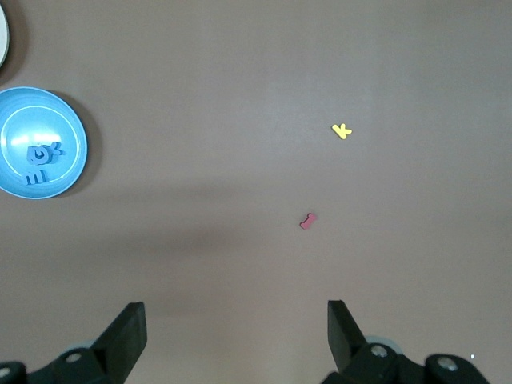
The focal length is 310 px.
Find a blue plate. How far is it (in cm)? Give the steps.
Pixel: (43, 140)
Endpoints: (43, 90), (43, 198)
Size in pixels = 198 - 90 = 108 px
Real size ~ 19.0 cm
Depth = focal length * real size / size in pixels = 310 * 19.0 / 108 = 54.5 cm
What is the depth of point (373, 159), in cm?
59.0
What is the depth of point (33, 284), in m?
0.605
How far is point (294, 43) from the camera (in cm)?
55.6
